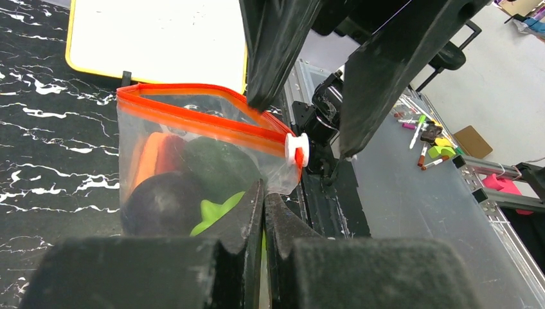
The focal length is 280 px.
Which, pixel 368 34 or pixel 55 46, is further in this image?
pixel 55 46

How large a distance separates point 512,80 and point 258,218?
276.8 centimetres

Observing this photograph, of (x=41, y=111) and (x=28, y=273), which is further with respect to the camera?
(x=41, y=111)

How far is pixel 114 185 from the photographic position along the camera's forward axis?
0.38 meters

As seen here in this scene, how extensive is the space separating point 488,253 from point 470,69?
7.730 ft

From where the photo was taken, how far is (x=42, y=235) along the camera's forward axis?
1.023ft

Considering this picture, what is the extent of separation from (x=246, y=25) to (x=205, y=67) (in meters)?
0.41

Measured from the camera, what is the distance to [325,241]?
3.4cm

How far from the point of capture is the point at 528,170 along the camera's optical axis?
2.752 feet

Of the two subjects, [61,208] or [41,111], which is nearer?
[61,208]

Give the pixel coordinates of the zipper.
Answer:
(193, 119)

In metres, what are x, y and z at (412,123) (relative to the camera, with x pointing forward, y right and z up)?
(0.794, 0.416, 0.095)

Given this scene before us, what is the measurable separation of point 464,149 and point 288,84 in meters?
2.21

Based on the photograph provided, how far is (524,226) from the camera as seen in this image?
79.5cm

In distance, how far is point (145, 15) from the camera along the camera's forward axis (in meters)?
0.48

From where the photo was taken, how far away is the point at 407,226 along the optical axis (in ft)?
1.79

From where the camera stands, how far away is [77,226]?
13.01 inches

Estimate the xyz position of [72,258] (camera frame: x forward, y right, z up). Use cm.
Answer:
(3.3, -2.3, -1.2)
